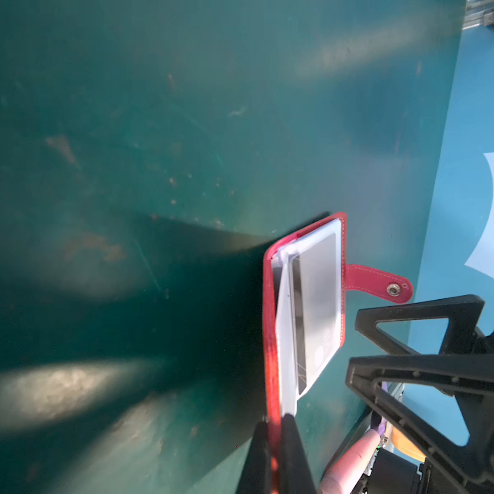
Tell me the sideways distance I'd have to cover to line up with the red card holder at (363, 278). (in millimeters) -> Right: 64 mm.
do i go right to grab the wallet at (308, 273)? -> Yep.
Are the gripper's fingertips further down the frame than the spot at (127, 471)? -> Nope.
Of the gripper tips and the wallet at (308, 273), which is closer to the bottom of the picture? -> The gripper tips.
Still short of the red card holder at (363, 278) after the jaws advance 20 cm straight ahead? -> Nope.
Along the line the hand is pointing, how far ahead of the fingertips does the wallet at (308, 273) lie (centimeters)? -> Roughly 6.9 cm.
